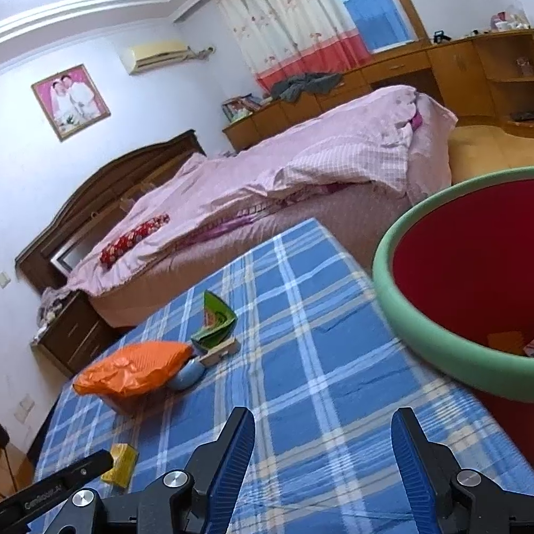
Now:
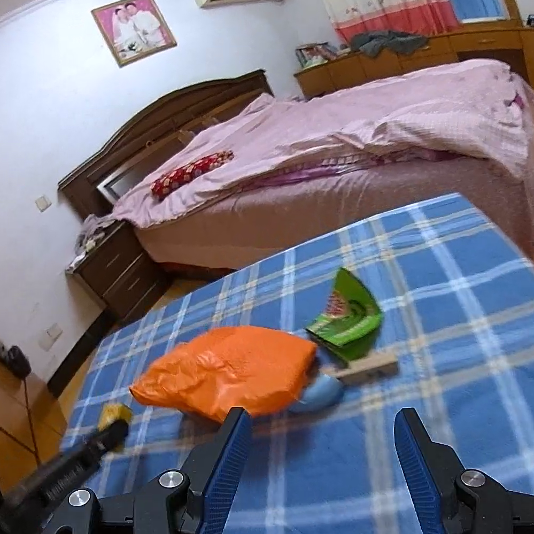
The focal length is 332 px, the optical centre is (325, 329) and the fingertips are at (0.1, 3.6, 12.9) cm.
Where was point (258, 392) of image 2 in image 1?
[146, 373]
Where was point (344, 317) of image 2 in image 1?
[214, 325]
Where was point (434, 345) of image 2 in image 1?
[263, 327]
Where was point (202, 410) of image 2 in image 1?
[113, 389]
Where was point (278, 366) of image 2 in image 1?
[161, 358]
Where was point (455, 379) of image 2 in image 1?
[271, 346]
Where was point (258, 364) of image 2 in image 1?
[150, 359]
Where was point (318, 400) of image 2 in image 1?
[188, 378]
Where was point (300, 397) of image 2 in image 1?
[174, 376]
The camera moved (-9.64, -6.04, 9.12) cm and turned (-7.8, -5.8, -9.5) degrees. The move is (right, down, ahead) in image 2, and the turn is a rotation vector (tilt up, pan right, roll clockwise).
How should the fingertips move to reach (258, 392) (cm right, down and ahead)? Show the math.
In image 1: (146, 373)
Lens distortion: large, but it mostly cancels out here
With the camera's turn undone = (146, 373) rotated by (7.8, 5.8, 9.5) degrees = (187, 301)
Parallax in y = 301 - 392 = -91 px
Pixels from centre = 301 - 329 = -28 px
Depth = (focal length * move down - pixels from centre * move ahead) / parallax = (332 * (-6.04) - (-28) * 9.12) / (-91) = (-2005.28 - (-255.36)) / (-91) = -1749.92 / (-91) = 19.2 cm
Right of the camera: about -4.0 cm
Down from the camera: about 3.8 cm
From the fingertips = (right, down, depth) - fingertips = (-4.0, 3.8, 19.2) - (0.1, 3.6, 12.9) = (-4.1, 0.2, 6.3) cm
Between the fingers? no
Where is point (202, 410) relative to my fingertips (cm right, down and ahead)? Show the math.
In image 1: (113, 389)
Lens distortion: large, but it mostly cancels out here
With the camera's turn undone = (113, 389) rotated by (7.8, 5.8, 9.5) degrees = (156, 311)
Parallax in y = 311 - 410 = -99 px
Pixels from centre = 311 - 329 = -18 px
Depth = (focal length * move down - pixels from centre * move ahead) / parallax = (332 * (-6.04) - (-18) * 9.12) / (-99) = (-2005.28 - (-164.16)) / (-99) = -1841.12 / (-99) = 18.6 cm
Right of the camera: about -7.5 cm
Down from the camera: about 4.9 cm
From the fingertips = (right, down, depth) - fingertips = (-7.5, 4.9, 18.6) - (0.1, 3.6, 12.9) = (-7.6, 1.3, 5.7) cm
Between the fingers? no
